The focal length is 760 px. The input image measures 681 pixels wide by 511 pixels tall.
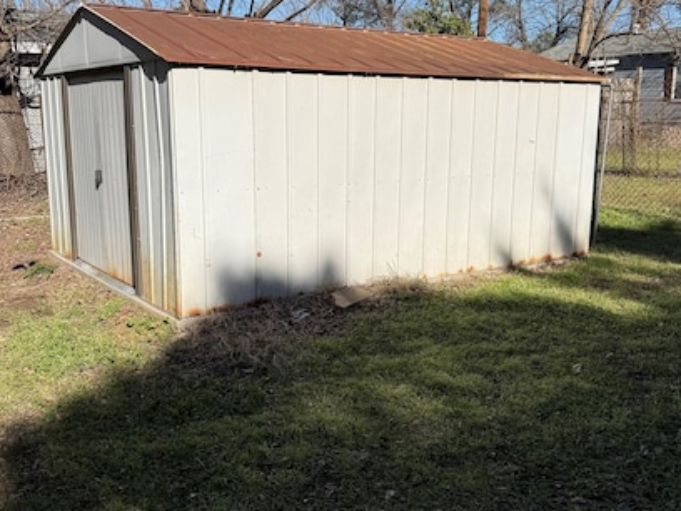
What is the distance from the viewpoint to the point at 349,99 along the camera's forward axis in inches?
235

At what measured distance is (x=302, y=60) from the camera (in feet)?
18.8

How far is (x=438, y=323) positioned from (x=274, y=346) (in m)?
1.27

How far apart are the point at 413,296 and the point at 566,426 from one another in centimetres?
253

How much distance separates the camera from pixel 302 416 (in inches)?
158

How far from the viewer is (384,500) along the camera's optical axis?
3.16 m

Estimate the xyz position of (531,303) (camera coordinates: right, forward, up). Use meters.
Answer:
(1.53, 6.09, -0.38)

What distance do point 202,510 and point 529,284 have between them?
431cm

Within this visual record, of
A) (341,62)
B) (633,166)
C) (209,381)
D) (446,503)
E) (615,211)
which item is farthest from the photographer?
(633,166)

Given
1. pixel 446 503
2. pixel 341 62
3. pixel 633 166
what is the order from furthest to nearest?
1. pixel 633 166
2. pixel 341 62
3. pixel 446 503

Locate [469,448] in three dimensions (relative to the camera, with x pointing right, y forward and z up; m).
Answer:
(0.61, 3.61, -0.91)

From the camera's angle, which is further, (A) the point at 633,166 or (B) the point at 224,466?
(A) the point at 633,166

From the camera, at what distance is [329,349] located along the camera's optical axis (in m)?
5.05

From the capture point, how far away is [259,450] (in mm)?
3613

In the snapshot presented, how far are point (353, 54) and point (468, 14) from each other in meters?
24.9

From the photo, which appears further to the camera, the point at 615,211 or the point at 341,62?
the point at 615,211

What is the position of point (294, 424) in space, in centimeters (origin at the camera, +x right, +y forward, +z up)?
(-23, 389, -86)

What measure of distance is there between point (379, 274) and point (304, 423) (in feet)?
8.75

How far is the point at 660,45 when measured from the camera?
2410cm

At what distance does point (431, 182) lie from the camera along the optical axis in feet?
21.5

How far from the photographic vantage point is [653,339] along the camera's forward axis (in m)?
5.13

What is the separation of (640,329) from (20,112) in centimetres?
1053

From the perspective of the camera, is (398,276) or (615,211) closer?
(398,276)
